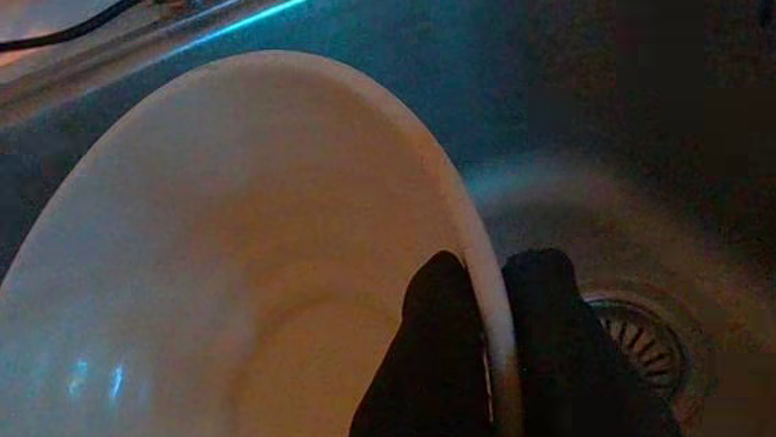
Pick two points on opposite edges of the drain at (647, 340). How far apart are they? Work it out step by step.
True span ≈ 6.1 cm
Edge pixels: (615, 299), (683, 386)
Apparent span = sqrt((683 - 615)^2 + (386 - 299)^2) = 110 px
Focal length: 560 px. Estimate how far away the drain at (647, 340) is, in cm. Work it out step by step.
Depth = focal length * true span / apparent span = 560 * 6.1 / 110 = 31.1 cm
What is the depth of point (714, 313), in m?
0.318
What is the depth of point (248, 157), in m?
0.132
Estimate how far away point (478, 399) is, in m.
0.066
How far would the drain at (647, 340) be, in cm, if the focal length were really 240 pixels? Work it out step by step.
Depth = focal length * true span / apparent span = 240 * 6.1 / 110 = 13.3 cm
